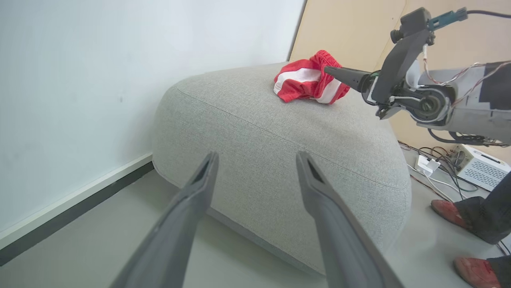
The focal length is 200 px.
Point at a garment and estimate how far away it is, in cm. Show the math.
Pixel: (303, 81)
Edges: (300, 60), (316, 101)
Apparent span = sqrt((316 - 300)^2 + (101 - 60)^2) = 44 px
Physical span ≈ 9.5 cm
Distance from the camera = focal length * physical span / apparent span = 200 * 9.5 / 44 = 43.2 cm
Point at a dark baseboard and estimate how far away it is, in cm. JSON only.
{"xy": [71, 212], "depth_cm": 40.4}
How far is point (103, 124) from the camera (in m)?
0.40
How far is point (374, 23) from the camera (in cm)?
119.1
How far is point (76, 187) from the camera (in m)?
0.40
